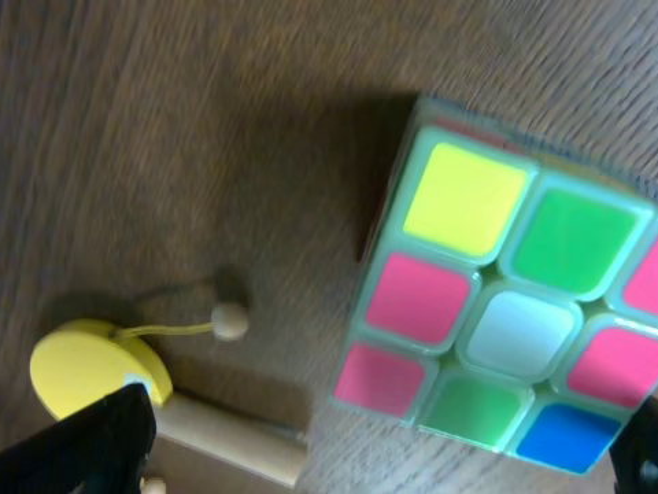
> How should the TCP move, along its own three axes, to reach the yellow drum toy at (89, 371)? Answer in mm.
left 97 millimeters, down 33 millimeters and forward 49 millimeters
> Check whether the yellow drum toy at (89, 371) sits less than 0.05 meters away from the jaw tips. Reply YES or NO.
NO
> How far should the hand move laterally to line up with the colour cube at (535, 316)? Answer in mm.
right 29 millimeters
